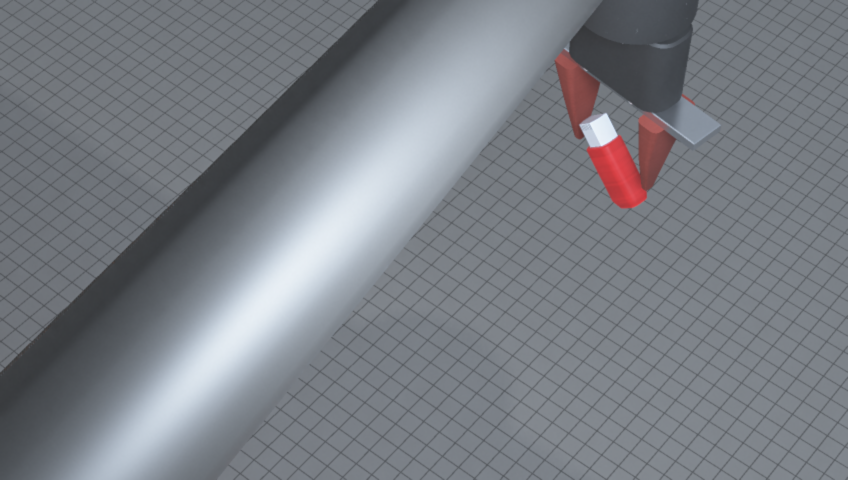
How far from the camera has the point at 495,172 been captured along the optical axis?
6.994ft

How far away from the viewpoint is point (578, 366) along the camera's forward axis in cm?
194.2

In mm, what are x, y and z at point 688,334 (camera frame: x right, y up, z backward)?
(308, -110, -1971)

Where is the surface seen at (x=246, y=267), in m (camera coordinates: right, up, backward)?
(-0.051, -0.008, -0.491)

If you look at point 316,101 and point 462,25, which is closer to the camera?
point 316,101

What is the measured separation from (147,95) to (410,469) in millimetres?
668

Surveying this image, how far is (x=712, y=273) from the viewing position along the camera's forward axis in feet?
6.658

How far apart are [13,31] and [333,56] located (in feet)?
5.923

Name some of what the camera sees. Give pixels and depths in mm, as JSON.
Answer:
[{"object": "plug", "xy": [613, 162], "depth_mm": 971}]

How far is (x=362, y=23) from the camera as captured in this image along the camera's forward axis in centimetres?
59.8

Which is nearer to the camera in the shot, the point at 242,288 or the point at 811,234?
the point at 242,288

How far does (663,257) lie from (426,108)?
1.508 m

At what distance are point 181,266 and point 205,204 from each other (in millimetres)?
30

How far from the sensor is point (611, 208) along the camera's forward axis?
2094mm

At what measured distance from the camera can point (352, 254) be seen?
0.524 meters

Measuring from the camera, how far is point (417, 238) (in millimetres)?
2063

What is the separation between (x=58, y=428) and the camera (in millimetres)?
433

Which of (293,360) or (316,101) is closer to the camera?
(293,360)
